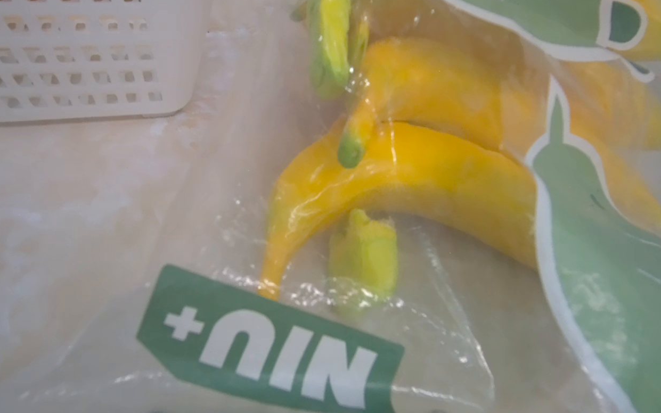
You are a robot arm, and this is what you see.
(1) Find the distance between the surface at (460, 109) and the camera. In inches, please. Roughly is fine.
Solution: 6 in
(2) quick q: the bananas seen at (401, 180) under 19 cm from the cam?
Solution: yes
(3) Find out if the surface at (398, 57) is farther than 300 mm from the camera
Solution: no
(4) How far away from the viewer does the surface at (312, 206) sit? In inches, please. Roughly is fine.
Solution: 6 in
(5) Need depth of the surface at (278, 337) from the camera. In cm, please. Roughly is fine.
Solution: 11 cm
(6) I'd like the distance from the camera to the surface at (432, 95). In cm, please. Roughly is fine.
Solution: 16 cm
